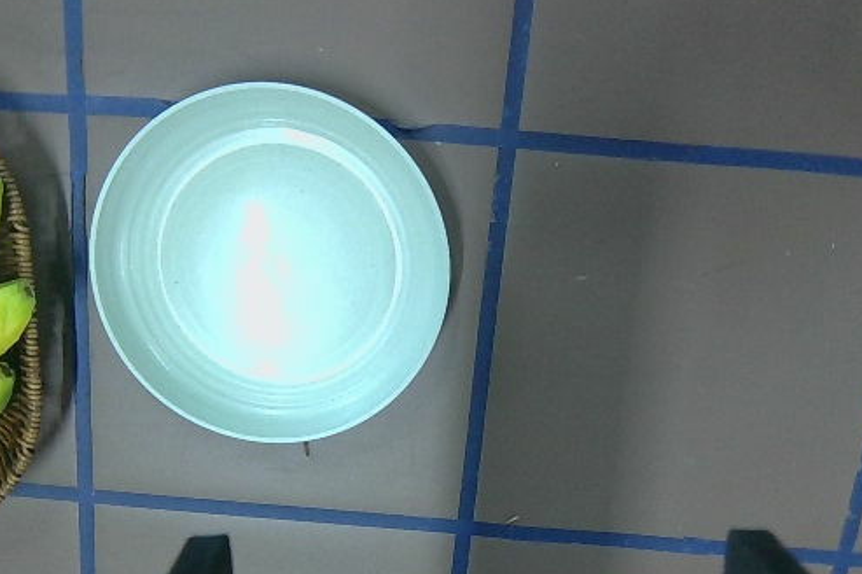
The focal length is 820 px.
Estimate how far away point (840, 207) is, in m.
0.453
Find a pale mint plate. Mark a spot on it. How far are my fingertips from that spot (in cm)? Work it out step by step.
Where the fingertips would meet: at (476, 549), depth: about 15.9 cm
Pale mint plate: at (270, 258), depth: about 46.0 cm
Forward = object depth - fingertip depth = 46.0 - 15.9 = 30.1 cm
Right of the fingertips: about -9.4 cm
Down from the fingertips: about -9.1 cm
Distance = sqrt(forward^2 + right^2 + down^2) = sqrt(30.1^2 + (-9.4)^2 + (-9.1)^2) = 32.8 cm
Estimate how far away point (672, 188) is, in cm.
45.1
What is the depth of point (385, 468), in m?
0.500
